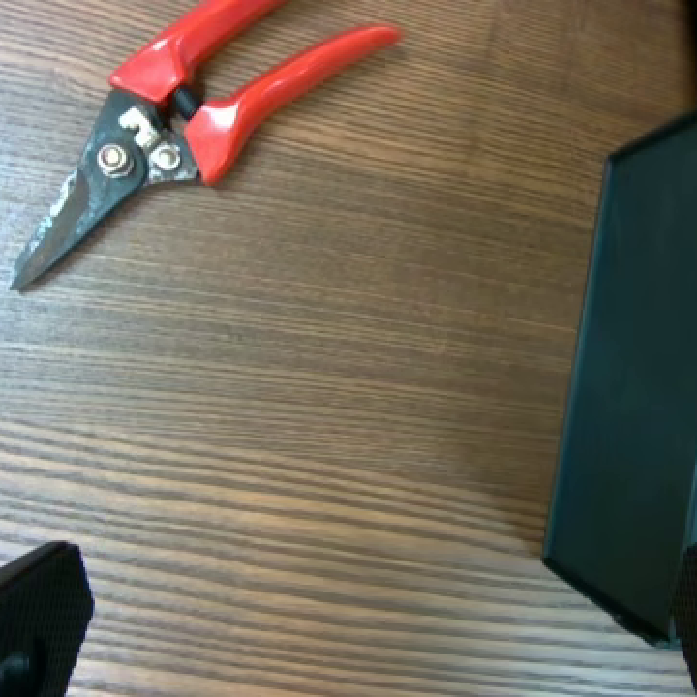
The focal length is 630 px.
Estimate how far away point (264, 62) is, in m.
0.245
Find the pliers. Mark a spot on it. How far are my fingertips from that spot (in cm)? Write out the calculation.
Where the fingertips would meet: pixel (379, 572), depth ≈ 9.5 cm
Pliers: pixel (142, 155), depth ≈ 22.6 cm
Ahead = object depth − fingertip depth = 22.6 − 9.5 = 13.1 cm
Right of the fingertips ≈ -8.7 cm
Down from the fingertips ≈ -10.4 cm
Total distance = √(ahead² + right² + down²) = √(13.1² + (-8.7)² + (-10.4)²) = 18.9 cm
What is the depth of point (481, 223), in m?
0.263
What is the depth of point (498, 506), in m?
0.266
